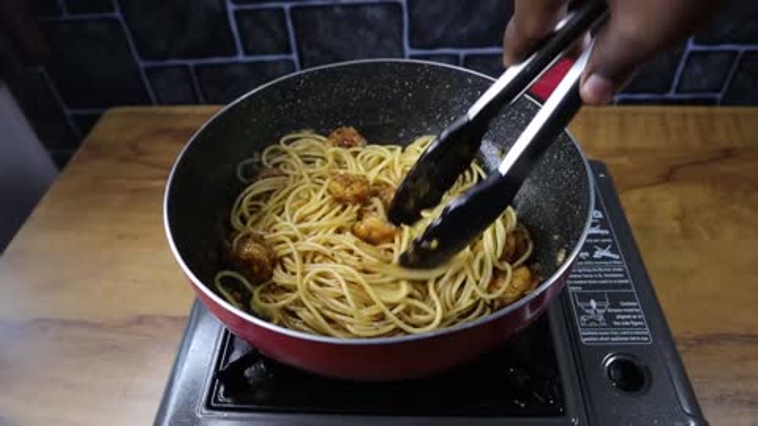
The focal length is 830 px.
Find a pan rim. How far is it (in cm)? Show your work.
Pixel: (368, 340)
Edges: (163, 210), (583, 242)
Size in the image = √((583 - 163)² + (242 - 210)²) = 421 px
Real size ≈ 24.9 cm
Depth = focal length · real size / size in the image = 830 · 24.9 / 421 = 49.1 cm
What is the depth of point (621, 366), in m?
0.549
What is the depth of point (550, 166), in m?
0.610
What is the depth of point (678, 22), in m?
0.410
